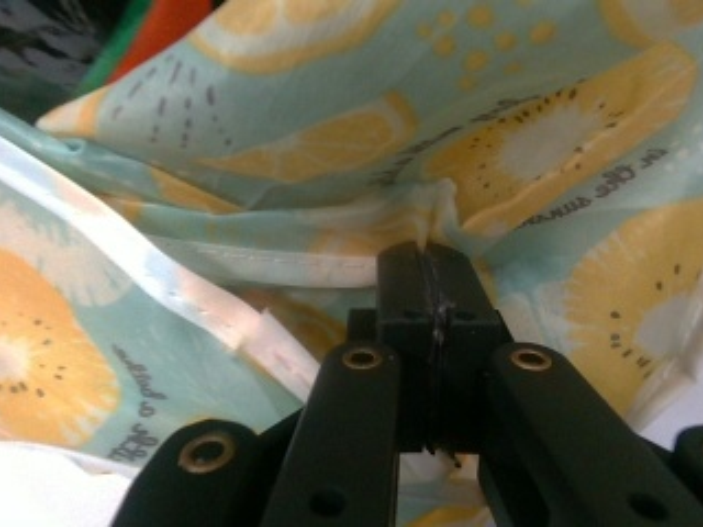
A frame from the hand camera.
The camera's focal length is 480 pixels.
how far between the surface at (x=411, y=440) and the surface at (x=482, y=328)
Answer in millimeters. approx. 24 mm
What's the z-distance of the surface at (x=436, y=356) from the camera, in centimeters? approx. 8.2 cm
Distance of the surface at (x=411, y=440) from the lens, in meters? approx. 0.084 m
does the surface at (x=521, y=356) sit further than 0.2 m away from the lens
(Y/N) N
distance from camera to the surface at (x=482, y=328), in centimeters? approx. 7.8 cm
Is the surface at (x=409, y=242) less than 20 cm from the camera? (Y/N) Y
